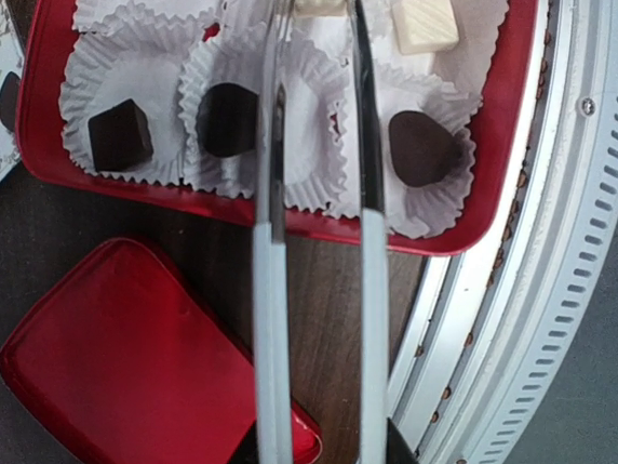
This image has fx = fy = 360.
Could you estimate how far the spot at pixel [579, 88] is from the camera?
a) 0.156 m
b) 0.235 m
a) 0.156 m
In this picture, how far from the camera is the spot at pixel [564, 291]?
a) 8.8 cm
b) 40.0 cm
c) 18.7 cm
c) 18.7 cm
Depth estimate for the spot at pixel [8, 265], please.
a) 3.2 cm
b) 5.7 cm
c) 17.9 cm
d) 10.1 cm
c) 17.9 cm
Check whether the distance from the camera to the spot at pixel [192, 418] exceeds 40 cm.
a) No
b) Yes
a) No
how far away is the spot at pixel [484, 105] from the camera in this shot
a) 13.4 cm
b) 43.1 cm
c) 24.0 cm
a) 13.4 cm
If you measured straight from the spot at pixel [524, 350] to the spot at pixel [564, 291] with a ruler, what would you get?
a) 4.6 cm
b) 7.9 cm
a) 4.6 cm
